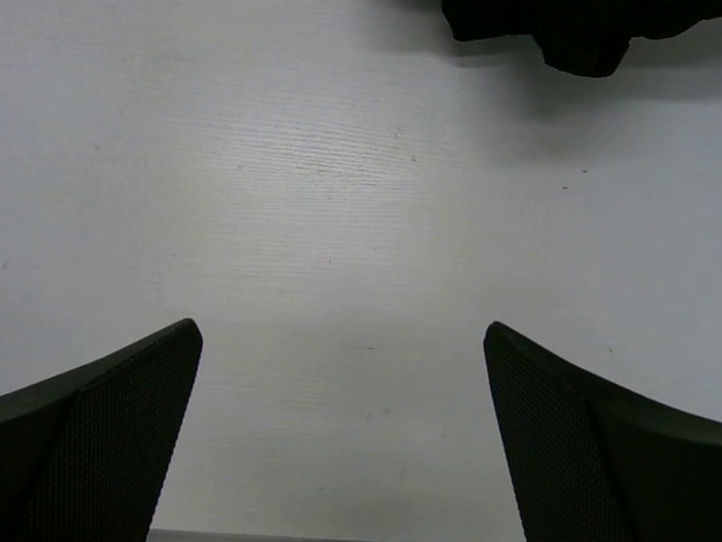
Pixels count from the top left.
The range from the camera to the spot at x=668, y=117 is 40.3 centimetres.
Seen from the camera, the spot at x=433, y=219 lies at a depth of 39.5 centimetres.
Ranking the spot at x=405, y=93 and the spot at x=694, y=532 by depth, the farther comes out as the spot at x=405, y=93.
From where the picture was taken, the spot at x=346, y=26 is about 39.9 centimetres away.
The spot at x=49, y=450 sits 7.9 centimetres from the camera.
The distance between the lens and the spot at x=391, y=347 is 39.0 centimetres.
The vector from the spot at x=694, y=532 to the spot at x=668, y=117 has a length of 43.7 centimetres.
